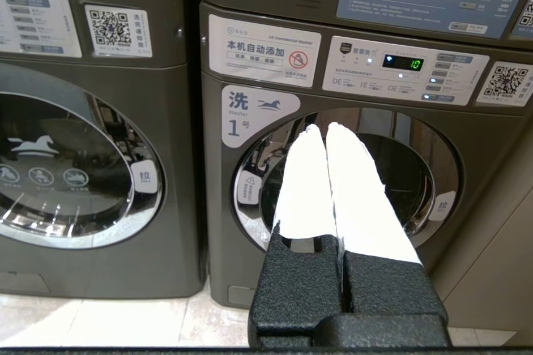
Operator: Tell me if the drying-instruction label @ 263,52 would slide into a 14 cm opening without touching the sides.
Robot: yep
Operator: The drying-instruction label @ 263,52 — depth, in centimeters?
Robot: 63.7 cm
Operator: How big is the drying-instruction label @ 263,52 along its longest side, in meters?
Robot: 0.188 m
